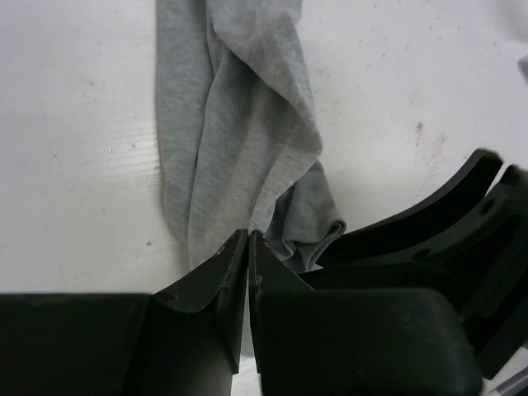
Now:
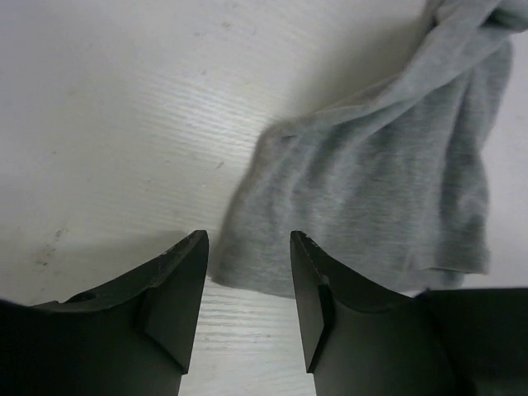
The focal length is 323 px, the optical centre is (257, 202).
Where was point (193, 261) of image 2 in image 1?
on the gripper
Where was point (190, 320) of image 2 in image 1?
on the gripper
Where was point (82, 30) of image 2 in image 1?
out of view
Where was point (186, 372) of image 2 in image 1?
on the gripper
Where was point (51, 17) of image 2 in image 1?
out of view
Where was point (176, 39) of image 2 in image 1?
out of view
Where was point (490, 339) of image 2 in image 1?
on the gripper
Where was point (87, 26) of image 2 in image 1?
out of view
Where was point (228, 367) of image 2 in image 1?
out of view
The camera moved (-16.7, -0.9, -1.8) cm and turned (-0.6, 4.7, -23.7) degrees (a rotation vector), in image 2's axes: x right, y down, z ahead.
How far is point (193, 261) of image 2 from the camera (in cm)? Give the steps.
Match in image 1: it moves with the camera, so can't triangulate
Depth by eye: about 12.3 cm
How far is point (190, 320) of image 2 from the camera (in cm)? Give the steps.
Match in image 1: it moves with the camera, so can't triangulate
Depth by eye: about 11.8 cm
